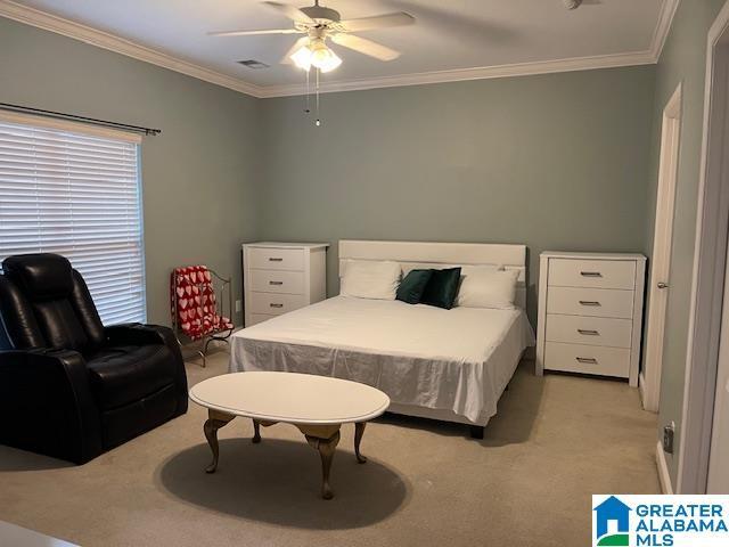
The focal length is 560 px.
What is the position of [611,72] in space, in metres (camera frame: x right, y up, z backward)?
(1.97, 1.61, -4.45)

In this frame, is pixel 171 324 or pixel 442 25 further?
pixel 171 324

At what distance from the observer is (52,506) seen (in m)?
2.47

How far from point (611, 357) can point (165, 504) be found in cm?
332

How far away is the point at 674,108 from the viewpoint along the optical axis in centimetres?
324

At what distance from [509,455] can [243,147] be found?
3.87 meters

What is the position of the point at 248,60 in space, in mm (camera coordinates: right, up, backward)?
(-943, 1732, -4547)

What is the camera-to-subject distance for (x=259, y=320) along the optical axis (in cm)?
552

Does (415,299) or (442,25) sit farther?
(415,299)

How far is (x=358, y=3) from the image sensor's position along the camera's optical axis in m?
3.29

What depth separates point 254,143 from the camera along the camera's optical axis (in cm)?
566

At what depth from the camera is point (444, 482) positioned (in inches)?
107

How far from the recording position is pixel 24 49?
11.3 feet

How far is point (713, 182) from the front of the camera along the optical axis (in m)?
1.96

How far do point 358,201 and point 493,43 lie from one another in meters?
1.95

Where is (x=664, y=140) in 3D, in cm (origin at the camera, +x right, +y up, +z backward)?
(198, 88, -368)

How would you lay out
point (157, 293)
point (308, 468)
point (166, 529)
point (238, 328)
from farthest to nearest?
point (238, 328) > point (157, 293) > point (308, 468) > point (166, 529)

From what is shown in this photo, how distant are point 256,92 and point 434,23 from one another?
2.50 meters

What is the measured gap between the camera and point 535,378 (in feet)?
14.4

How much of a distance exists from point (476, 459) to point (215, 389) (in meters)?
1.41

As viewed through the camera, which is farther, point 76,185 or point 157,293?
point 157,293

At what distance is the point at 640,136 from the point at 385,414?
118 inches

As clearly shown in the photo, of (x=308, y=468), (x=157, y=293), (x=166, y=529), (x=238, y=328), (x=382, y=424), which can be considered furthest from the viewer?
(x=238, y=328)
